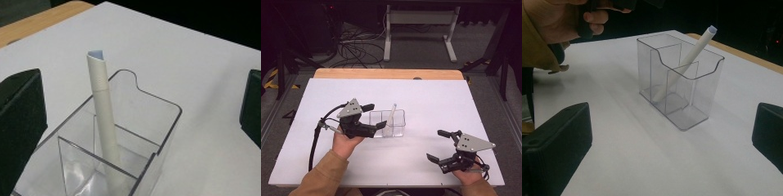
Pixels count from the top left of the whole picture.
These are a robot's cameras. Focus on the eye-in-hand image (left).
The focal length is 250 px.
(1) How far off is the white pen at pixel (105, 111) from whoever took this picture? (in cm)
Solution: The depth is 18.7 cm.
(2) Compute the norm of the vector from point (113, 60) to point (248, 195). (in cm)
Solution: 26.6 cm or so.
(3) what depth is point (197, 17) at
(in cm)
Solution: 82.7 cm or so.
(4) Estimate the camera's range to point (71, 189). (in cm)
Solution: It's about 20.2 cm away.
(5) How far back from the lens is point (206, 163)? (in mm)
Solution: Estimated at 272 mm.
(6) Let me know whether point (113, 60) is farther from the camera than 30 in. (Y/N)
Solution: N
